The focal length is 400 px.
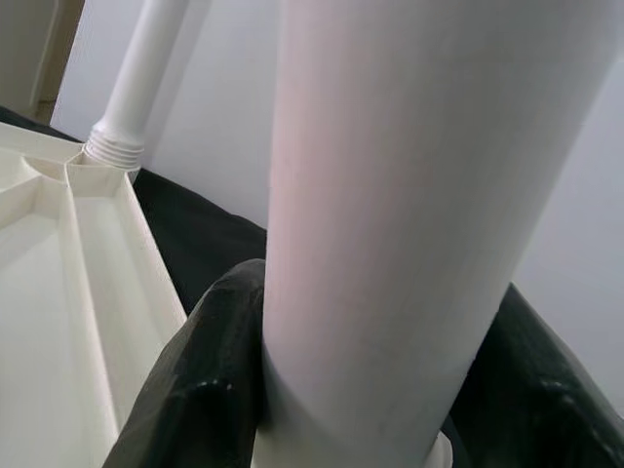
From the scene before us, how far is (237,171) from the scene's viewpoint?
0.453 m

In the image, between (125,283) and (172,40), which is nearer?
(125,283)

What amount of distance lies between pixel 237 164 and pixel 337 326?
0.417m

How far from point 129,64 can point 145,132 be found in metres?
0.087

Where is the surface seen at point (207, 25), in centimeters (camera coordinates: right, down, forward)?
(-11.4, -22.1, 41.7)

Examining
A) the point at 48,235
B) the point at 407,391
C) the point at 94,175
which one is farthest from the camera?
the point at 94,175

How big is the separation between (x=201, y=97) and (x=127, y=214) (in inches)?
6.18

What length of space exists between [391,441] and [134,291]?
0.272 metres

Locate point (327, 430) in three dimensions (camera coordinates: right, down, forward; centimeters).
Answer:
(0.2, 3.2, 6.1)

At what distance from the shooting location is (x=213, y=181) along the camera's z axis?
1.502 feet

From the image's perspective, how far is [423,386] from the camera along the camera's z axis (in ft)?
0.190

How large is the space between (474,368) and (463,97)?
42 millimetres

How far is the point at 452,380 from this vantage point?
0.061 meters

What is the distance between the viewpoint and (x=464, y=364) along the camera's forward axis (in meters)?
0.060

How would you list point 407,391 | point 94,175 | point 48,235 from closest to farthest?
point 407,391 < point 48,235 < point 94,175

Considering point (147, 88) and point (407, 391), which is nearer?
point (407, 391)

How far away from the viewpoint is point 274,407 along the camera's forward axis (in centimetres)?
6.5

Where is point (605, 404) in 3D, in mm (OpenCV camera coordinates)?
(42, 25, 56)

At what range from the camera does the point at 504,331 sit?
0.198 feet

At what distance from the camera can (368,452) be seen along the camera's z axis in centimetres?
6.3

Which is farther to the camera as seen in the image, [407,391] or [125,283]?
[125,283]

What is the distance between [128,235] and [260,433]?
32.1 centimetres

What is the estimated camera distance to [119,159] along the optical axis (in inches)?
15.84
